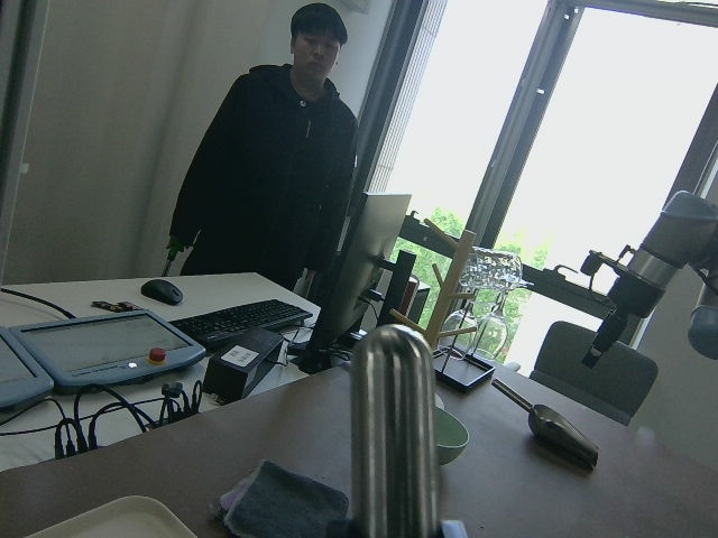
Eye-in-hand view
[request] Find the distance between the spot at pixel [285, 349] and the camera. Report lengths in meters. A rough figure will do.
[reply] About 1.28 m from the camera.
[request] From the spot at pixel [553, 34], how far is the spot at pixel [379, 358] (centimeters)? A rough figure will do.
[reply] Approximately 143 cm.
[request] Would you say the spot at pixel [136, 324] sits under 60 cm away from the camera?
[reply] no
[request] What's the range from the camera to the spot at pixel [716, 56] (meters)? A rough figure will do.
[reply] Around 2.33 m.
